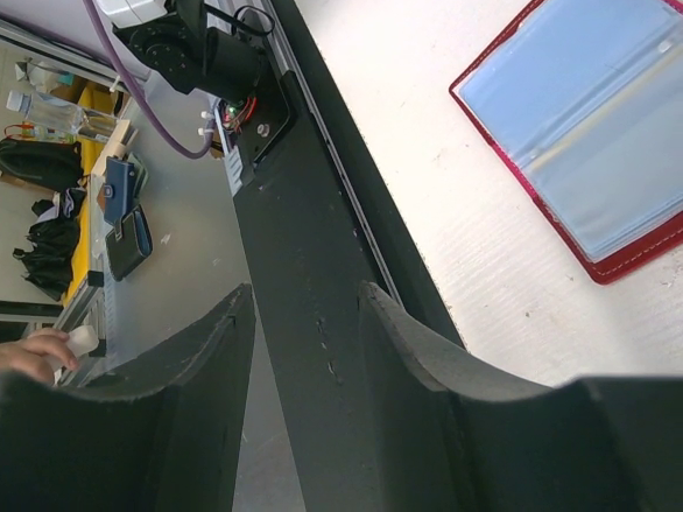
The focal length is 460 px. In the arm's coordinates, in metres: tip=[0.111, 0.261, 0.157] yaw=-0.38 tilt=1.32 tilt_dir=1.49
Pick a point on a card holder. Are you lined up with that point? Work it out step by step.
Card holder: at (572, 95)
Spot straight below the gripper: (516, 324)
Error right in the picture ≈ 0.049 m
Error up in the picture ≈ 0.114 m
Picture right, in the arm's axes = (cos(yaw), sin(yaw)) = (cos(-0.38), sin(-0.38)) = (0.929, -0.371)
Picture up, in the arm's axes = (-sin(yaw), cos(yaw)) = (0.371, 0.929)
Move = error right · picture right + error up · picture up = 0.049 · (0.929, -0.371) + 0.114 · (0.371, 0.929) = (0.088, 0.088) m
Goal = tip + move = (0.111, 0.261) + (0.088, 0.088) = (0.199, 0.349) m
Distance to move = √(0.088² + 0.088²) = 0.124 m
Lined up (within 0.02 m)? 0.124 ≥ 0.02, so no
